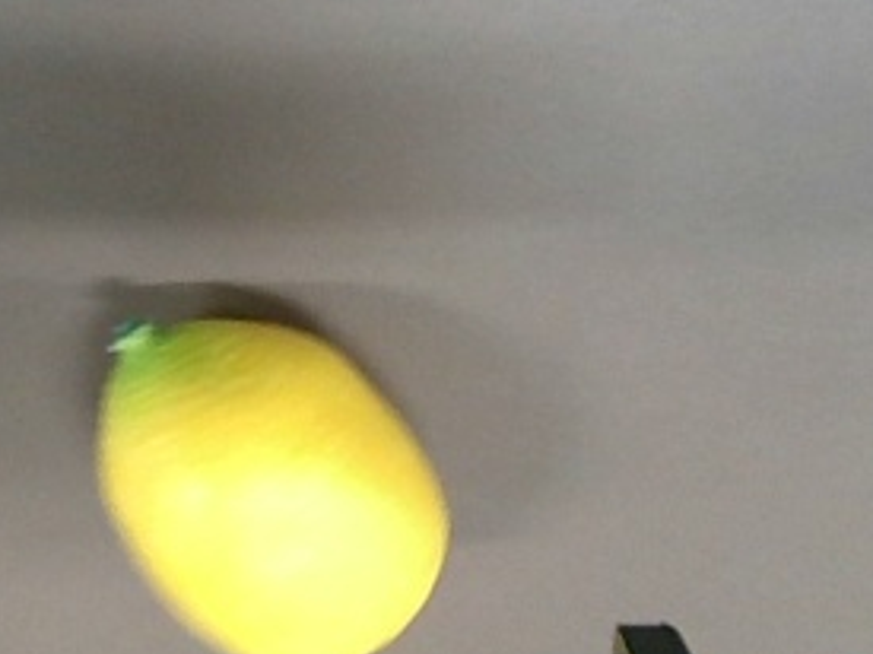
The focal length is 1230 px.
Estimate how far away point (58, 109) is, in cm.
23.7
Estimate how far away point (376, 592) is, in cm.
23.8
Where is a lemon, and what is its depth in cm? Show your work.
Pixel: (271, 493)
Endpoints: (162, 322), (372, 651)
Size in pixels = √((372 − 162)² + (651 − 322)²) = 390 px
Real size ≈ 7.8 cm
Depth = focal length × real size / size in pixels = 1230 × 7.8 / 390 = 24.6 cm
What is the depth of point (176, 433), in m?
0.234
